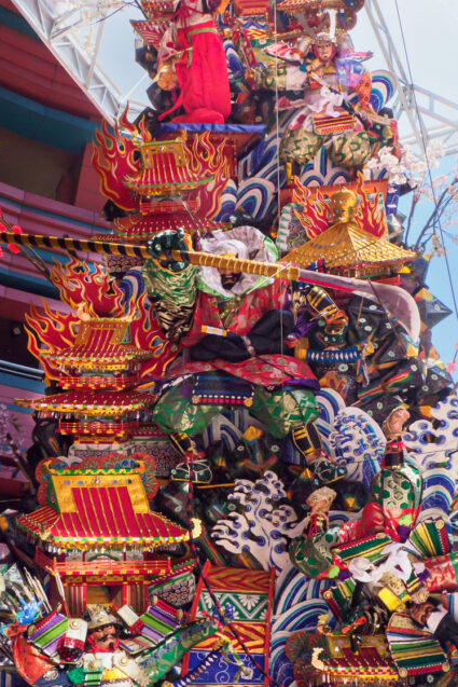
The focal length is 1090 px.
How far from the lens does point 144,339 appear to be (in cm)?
989

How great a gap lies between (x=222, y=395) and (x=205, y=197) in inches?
93.1

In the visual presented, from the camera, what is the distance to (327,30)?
475 inches

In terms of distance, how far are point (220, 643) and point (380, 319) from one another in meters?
3.23

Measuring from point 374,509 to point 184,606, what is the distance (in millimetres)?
1750

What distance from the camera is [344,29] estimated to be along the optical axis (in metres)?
12.1

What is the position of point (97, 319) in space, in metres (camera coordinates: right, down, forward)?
(-1.20, -0.21, 10.03)

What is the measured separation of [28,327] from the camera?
993 cm

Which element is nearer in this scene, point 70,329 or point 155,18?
point 70,329

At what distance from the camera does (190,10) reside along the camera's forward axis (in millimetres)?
11146

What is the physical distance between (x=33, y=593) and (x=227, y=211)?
4243 millimetres

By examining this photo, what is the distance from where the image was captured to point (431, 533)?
28.7 ft

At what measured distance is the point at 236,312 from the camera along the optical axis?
9.64 m

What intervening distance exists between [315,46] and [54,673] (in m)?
7.00

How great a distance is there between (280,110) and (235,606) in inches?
205

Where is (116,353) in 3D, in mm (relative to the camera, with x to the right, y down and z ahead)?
(-991, 87, 9711)

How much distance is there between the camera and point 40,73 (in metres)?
17.1

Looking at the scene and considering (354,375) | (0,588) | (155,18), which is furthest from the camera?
(155,18)

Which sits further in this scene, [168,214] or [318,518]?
[168,214]

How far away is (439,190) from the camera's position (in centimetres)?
1470

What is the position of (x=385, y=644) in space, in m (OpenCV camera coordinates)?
(1.22, 2.34, 8.41)

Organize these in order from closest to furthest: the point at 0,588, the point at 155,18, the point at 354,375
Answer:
the point at 0,588
the point at 354,375
the point at 155,18

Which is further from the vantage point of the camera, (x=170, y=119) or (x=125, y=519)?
(x=170, y=119)
